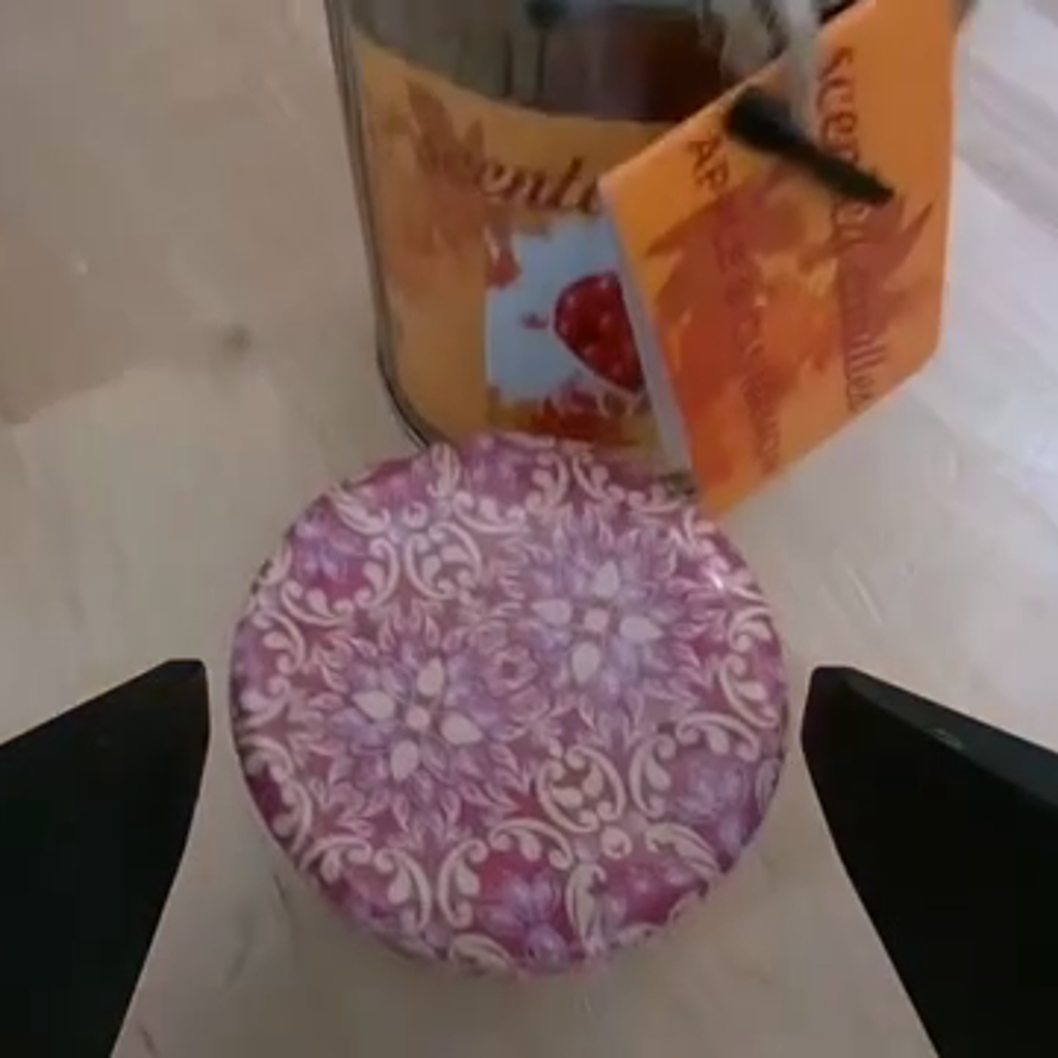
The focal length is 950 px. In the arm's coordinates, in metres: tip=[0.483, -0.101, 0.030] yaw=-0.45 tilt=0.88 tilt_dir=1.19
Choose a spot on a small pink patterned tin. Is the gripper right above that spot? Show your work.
Small pink patterned tin: pixel (501, 692)
Where the gripper would land: (502, 704)
Offset right in the picture ≈ 0.000 m
Offset up in the picture ≈ 0.000 m
Picture right, in the arm's axes = (cos(yaw), sin(yaw)) = (cos(-0.45), sin(-0.45)) = (0.900, -0.435)
Picture up, in the arm's axes = (-sin(yaw), cos(yaw)) = (0.435, 0.900)
Move = offset right · picture right + offset up · picture up = 0.000 · (0.900, -0.435) + 0.000 · (0.435, 0.900) = (0.000, 0.000) m
New position = tip + move = (0.483, -0.101) + (0.000, 0.000) = (0.483, -0.101) m
Distance to move = √(0.000² + 0.000²) = 0.000 m
Lined up (within 0.02 m)? 0.000 < 0.02, so yes
